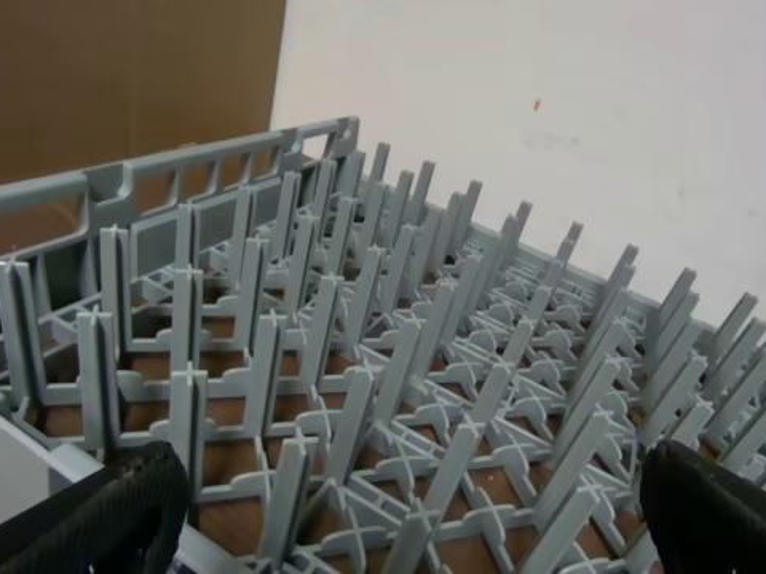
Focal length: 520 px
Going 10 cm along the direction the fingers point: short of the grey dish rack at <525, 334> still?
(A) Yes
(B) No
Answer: (A) Yes
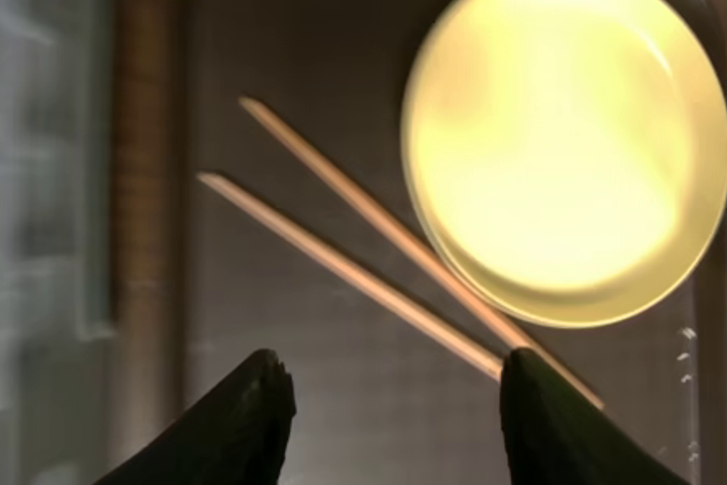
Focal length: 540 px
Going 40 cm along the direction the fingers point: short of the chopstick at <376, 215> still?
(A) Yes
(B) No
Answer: (B) No
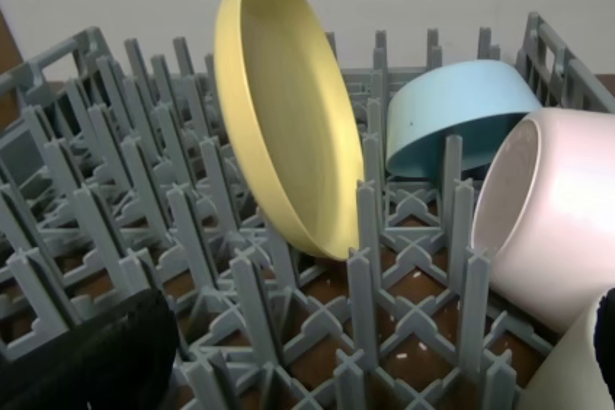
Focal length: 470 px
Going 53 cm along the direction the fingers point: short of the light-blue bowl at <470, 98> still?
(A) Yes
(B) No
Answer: (B) No
